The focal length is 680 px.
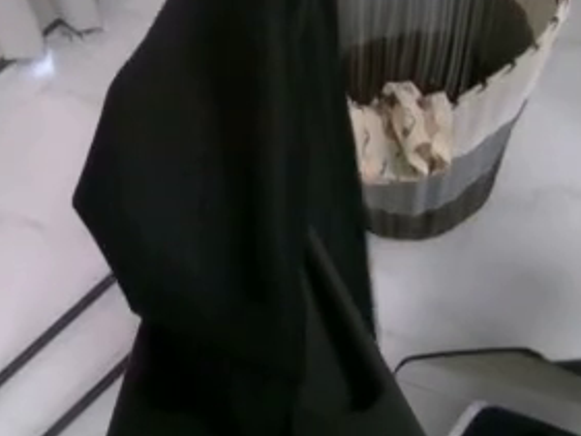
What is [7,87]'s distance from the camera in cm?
147.5

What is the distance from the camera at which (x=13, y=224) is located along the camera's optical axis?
50.68 inches

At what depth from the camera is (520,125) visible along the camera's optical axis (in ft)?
4.478

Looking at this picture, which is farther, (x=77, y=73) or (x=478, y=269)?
(x=77, y=73)

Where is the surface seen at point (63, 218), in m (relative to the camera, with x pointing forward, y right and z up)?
(1.288, -0.449, 0.000)

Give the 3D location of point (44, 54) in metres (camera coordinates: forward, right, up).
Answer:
(1.508, -0.572, 0.382)

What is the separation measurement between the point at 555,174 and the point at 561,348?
13.10 inches

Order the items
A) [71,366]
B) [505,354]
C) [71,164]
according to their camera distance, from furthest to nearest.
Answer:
[71,164]
[71,366]
[505,354]

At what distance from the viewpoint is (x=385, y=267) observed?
1.213 m

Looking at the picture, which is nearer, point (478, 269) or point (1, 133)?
point (478, 269)

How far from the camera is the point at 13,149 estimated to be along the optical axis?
138.2 centimetres

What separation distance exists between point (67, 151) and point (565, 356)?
3.243ft

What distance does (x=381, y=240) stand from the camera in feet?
4.048

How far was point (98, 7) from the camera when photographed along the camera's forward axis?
4.947 ft

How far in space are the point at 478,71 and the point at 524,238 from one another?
0.986 feet

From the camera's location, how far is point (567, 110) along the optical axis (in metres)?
1.384

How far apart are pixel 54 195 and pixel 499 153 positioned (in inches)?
32.35

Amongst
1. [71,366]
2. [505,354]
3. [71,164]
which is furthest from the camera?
[71,164]

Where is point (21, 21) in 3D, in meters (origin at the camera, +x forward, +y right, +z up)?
(1.415, -0.590, 0.434)

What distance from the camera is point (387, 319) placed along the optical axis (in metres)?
1.169

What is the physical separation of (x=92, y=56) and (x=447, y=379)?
1075 mm

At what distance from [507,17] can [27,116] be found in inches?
38.01
